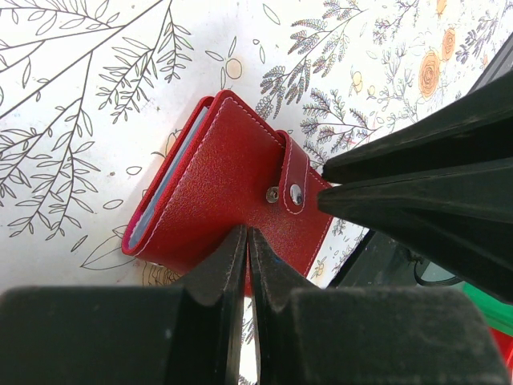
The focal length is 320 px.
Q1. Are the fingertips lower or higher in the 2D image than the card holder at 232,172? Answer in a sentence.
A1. The fingertips are lower in the 2D image.

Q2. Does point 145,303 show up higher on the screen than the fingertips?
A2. No.

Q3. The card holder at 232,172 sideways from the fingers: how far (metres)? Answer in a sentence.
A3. The left/right displacement of the card holder at 232,172 relative to the tool tip is 0.006 m to the left.

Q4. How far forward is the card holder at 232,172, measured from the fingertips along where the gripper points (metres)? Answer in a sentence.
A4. Counting only the direction the gripper points, the card holder at 232,172 is ahead of the jaw tips by 0.014 m.

